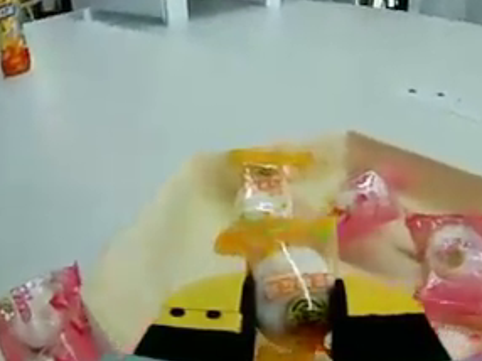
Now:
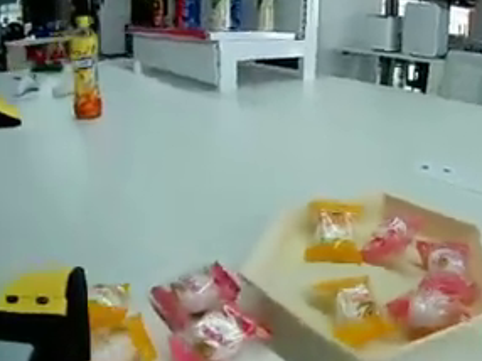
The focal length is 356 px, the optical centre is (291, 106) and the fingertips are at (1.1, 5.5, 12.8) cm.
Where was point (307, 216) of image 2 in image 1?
[224, 176]
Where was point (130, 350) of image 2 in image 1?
out of view
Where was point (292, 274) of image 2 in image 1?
[193, 278]
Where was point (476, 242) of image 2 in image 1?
out of view
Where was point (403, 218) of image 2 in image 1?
[381, 172]
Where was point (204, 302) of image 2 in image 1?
[43, 334]
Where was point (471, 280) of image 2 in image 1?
out of view
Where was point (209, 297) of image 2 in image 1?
[47, 327]
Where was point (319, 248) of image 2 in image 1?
[235, 233]
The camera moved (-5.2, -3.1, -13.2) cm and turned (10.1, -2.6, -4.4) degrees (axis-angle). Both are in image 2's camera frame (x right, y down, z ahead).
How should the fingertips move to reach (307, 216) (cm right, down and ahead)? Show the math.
In image 1: (224, 176)
Lens distortion: small
Without the rotation = (224, 176) rotated by (-10.1, 2.6, 4.4) degrees = (230, 238)
Disparity in x = 230 - 307 = -77 px
Pixels from centre = 230 - 291 = -61 px
Depth = (focal length * move right - pixels from centre * move ahead) / disparity = (356 * (-5.2) - (-61) * (-13.2)) / (-77) = (-1851.2 - 805.2) / (-77) = -2656.4 / (-77) = 34.5 cm
Right of the camera ~ 1.6 cm
Down from the camera ~ 11.1 cm
From the fingertips = (right, down, depth) - fingertips = (1.6, 11.1, 34.5) - (1.1, 5.5, 12.8) = (0.5, 5.6, 21.7) cm
Between the fingers? no
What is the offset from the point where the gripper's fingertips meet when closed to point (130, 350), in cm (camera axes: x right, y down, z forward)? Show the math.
In image 1: out of view, so can't triangulate
Depth ~ 16.8 cm
Right of the camera ~ -10.2 cm
Down from the camera ~ 15.4 cm
From the fingertips = (right, down, depth) - fingertips = (-10.2, 15.4, 16.8) - (1.1, 5.5, 12.8) = (-11.3, 9.9, 4.0) cm
Between the fingers? no
